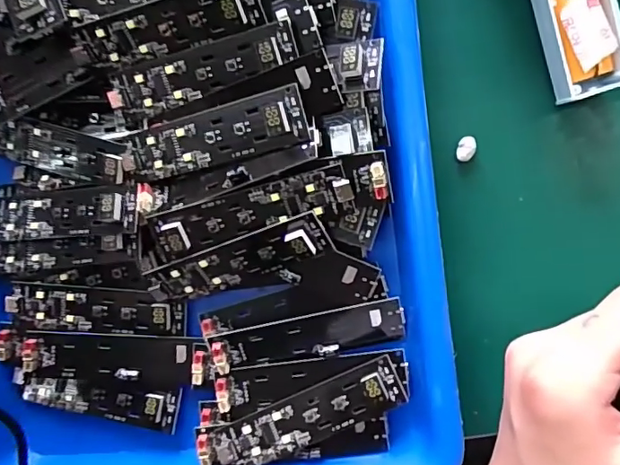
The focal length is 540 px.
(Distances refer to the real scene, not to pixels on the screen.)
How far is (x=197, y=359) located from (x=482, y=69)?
197 millimetres

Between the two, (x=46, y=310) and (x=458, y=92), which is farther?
(x=46, y=310)

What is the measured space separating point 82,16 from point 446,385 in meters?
0.231

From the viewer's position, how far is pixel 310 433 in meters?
0.251

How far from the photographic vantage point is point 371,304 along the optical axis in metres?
0.251

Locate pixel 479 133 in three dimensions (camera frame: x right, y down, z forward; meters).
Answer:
(0.081, -0.047, 0.252)

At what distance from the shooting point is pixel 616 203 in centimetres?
24.5

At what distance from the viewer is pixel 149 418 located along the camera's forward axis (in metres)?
0.272

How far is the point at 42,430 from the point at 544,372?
0.265 meters

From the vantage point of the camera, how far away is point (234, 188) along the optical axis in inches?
9.24

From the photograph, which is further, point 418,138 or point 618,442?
point 418,138

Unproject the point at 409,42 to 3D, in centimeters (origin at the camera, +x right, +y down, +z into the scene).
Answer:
(4.2, -8.0, 22.6)

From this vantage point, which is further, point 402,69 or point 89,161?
point 89,161

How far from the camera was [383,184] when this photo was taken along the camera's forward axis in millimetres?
224

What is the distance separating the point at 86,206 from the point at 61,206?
14mm

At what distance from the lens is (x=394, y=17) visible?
226 mm

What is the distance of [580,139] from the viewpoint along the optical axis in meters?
0.245

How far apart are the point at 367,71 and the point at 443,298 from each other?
0.336 ft

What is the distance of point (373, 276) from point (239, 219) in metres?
0.066

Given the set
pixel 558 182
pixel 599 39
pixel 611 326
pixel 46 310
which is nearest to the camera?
pixel 611 326

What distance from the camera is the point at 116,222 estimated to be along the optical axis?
25.7cm

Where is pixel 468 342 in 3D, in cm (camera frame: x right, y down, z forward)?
(7.8, 5.4, 25.8)

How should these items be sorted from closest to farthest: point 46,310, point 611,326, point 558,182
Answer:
1. point 611,326
2. point 558,182
3. point 46,310
